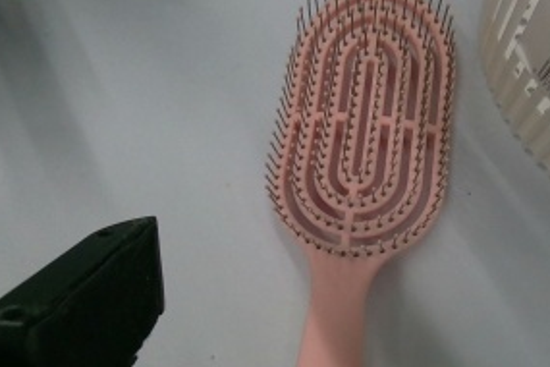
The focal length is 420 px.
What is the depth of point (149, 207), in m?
0.191
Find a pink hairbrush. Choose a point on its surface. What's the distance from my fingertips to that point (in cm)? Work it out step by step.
Where the fingertips would meet: at (356, 223), depth ≈ 11.2 cm
Pink hairbrush: at (359, 157), depth ≈ 17.3 cm
Forward = object depth − fingertip depth = 17.3 − 11.2 = 6.1 cm
Right of the fingertips ≈ 0.6 cm
Down from the fingertips ≈ -2.4 cm
Distance = √(forward² + right² + down²) = √(6.1² + 0.6² + (-2.4)²) = 6.6 cm
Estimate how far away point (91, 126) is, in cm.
20.4
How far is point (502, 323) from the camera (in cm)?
16.3
